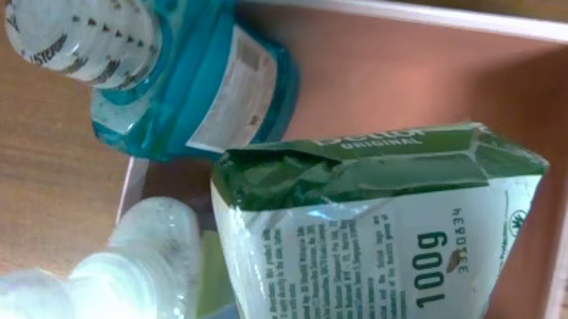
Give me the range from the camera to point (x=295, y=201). 0.067 m
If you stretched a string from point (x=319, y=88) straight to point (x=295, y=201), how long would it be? 0.235 m
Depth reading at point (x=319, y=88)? 0.295 m
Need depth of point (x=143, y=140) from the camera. 0.187 m
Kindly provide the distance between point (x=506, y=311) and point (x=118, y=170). 0.269 m
